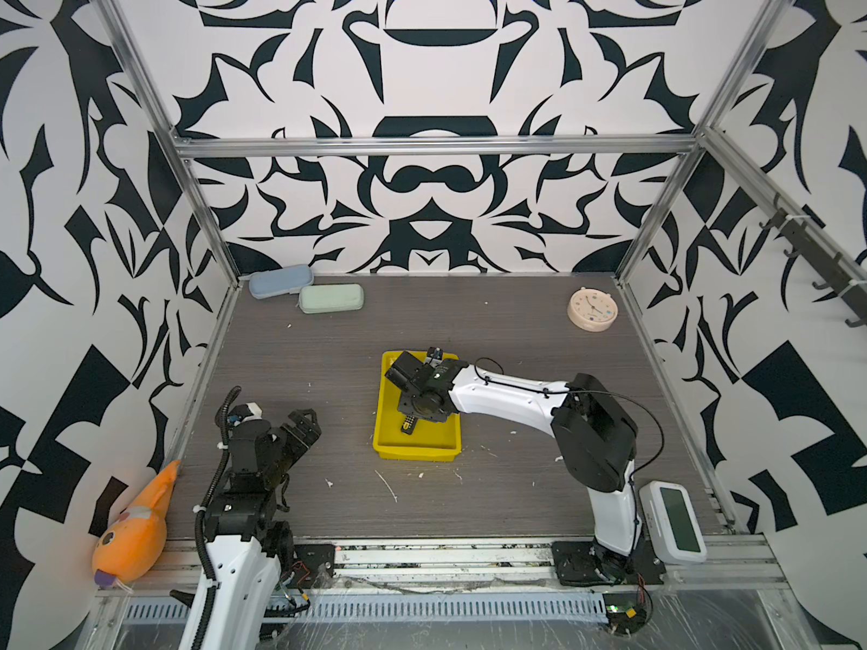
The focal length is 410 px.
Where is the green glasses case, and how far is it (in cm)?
(320, 298), 114.3 cm
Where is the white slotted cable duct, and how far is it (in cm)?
(537, 610), 71.4 cm
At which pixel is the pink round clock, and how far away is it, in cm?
(590, 310), 112.1 cm
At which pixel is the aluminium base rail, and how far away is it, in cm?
(361, 565), 76.5 cm
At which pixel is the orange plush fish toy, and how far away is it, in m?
(130, 546), 0.689 m
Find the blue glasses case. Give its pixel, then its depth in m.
(272, 282), 1.190 m
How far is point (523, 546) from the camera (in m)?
0.78
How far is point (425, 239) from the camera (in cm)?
118.7
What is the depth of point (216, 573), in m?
0.51
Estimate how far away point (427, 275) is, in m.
1.25
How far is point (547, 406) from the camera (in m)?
0.53
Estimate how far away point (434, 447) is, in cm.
82.3
